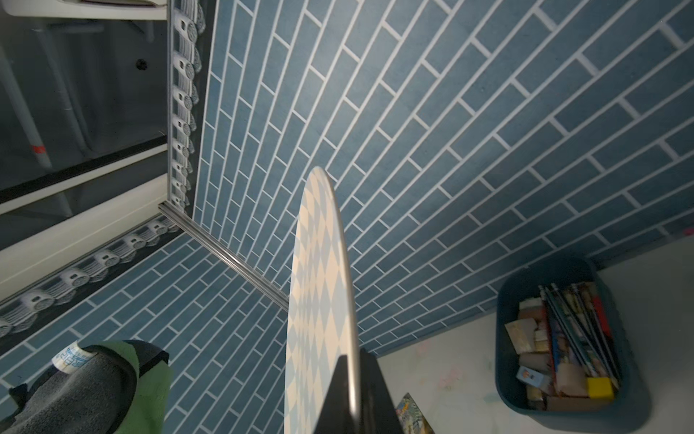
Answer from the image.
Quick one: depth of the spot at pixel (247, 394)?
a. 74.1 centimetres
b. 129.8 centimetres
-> a. 74.1 centimetres
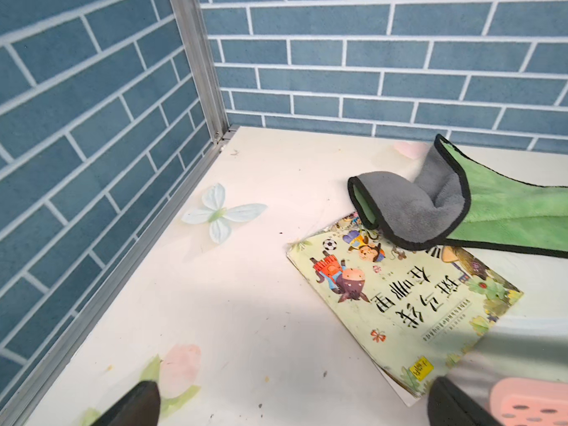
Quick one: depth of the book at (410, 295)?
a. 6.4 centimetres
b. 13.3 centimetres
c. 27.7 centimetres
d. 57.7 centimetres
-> c. 27.7 centimetres
